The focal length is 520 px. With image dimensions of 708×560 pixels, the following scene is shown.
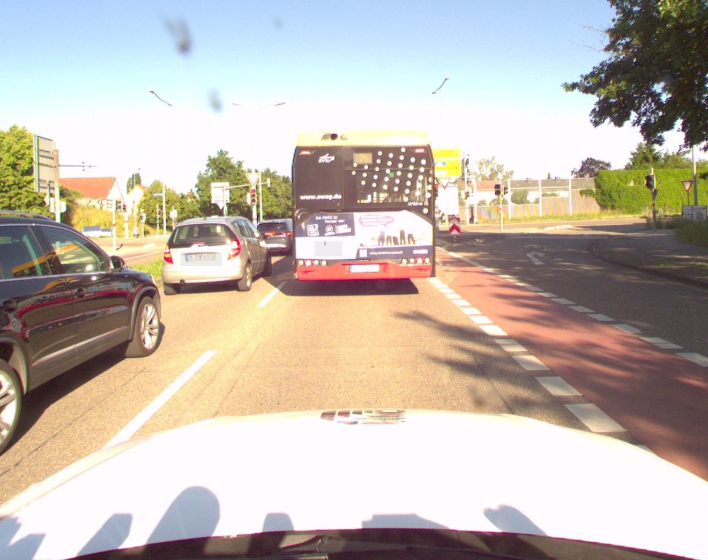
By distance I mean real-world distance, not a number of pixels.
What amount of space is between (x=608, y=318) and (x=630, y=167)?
71271mm

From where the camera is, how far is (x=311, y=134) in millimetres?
9071

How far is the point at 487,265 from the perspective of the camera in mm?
14728

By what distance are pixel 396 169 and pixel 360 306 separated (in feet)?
7.97

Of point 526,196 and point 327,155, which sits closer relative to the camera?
point 327,155

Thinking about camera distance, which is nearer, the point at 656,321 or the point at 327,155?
the point at 656,321

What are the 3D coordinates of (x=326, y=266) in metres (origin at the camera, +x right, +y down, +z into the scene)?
(-0.48, -0.26, 9.23)

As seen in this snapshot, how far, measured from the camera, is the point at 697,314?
774cm

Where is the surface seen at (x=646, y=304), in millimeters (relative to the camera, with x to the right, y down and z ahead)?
(4760, 363, 8545)

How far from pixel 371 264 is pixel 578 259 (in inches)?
370

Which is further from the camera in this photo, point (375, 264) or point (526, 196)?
point (526, 196)

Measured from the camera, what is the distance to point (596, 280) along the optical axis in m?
11.4

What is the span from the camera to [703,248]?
15912mm

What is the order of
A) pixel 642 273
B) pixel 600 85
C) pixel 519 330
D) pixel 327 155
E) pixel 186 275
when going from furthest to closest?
pixel 600 85 > pixel 642 273 > pixel 186 275 > pixel 327 155 > pixel 519 330

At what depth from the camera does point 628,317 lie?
24.4 ft

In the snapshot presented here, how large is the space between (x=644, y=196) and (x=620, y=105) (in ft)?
188

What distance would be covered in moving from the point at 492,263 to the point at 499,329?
9.01 meters

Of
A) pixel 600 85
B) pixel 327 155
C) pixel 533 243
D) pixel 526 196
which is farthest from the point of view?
pixel 526 196

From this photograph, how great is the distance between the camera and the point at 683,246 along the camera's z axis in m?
17.0

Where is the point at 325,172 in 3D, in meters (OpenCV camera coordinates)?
(-0.50, -1.87, 9.00)

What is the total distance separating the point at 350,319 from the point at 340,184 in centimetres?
230

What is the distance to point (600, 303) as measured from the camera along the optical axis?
28.3 ft

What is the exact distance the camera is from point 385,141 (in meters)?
8.97
